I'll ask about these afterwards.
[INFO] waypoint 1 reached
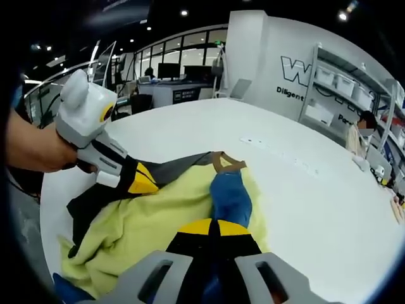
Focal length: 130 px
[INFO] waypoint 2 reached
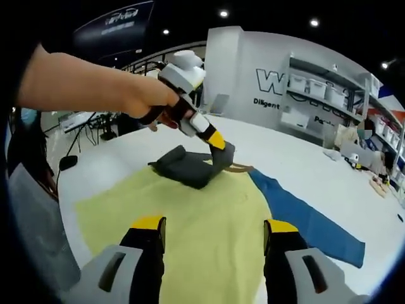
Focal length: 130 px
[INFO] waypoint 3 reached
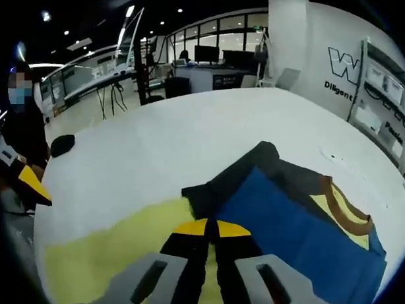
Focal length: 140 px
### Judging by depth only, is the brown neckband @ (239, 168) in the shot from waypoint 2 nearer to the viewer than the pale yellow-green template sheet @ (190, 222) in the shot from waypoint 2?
No.

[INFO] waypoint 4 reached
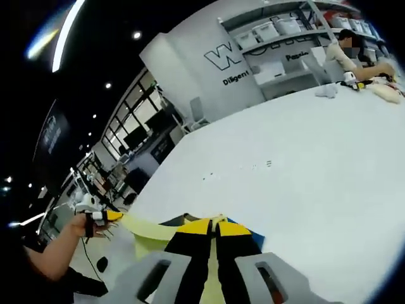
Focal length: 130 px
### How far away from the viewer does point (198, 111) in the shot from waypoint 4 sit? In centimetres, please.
214.1cm.

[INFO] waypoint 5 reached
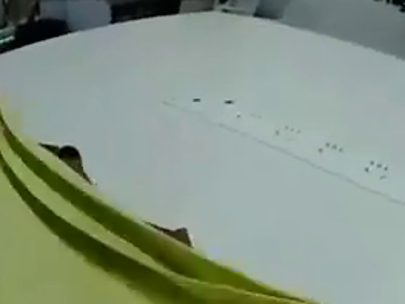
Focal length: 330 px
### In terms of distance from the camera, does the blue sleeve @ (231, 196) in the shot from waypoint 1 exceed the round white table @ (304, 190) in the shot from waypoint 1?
No.

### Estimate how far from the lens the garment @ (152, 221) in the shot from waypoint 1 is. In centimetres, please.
15.4cm.

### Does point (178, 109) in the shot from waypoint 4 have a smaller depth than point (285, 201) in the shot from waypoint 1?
No.

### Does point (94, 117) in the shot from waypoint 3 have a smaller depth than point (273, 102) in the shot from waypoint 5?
No.

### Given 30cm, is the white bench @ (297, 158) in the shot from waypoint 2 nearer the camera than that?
No.

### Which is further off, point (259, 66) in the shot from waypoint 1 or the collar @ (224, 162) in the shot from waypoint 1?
Point (259, 66) in the shot from waypoint 1.

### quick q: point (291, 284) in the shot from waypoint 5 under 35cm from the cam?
Yes.

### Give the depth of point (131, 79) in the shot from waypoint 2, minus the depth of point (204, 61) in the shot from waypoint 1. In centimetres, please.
-280.4cm.

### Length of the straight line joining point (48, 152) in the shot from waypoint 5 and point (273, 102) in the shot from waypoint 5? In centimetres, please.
22.8cm.

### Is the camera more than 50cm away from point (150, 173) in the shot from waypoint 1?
No.

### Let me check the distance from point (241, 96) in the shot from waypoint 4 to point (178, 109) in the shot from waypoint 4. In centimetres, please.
122.7cm.

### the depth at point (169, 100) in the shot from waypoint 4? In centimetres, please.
231.6cm.

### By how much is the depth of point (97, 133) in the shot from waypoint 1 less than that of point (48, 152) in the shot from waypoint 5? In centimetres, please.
7.5cm.

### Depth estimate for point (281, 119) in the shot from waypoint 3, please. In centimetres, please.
32.8cm.

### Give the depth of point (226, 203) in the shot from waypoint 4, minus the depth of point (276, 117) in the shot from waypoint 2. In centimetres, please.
-193.4cm.

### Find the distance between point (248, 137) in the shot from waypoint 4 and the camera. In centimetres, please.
53.3cm.

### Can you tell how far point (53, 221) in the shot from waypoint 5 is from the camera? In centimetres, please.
16.6cm.

